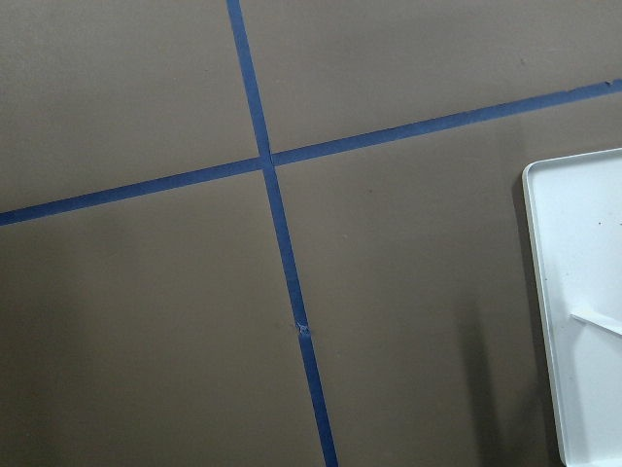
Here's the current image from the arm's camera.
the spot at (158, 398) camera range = 36 centimeters
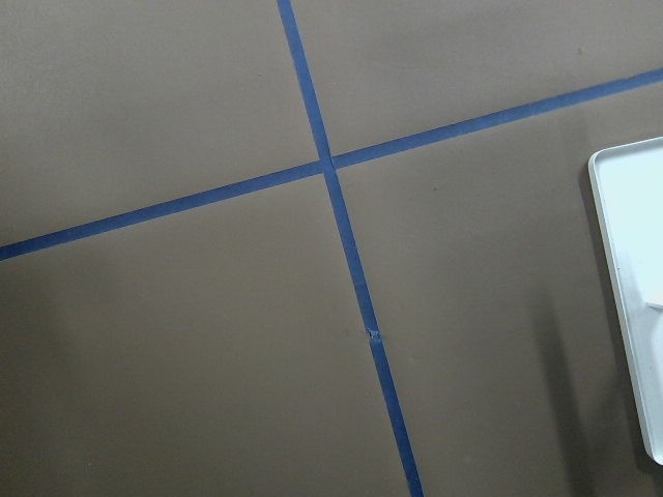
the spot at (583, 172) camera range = 36 centimeters
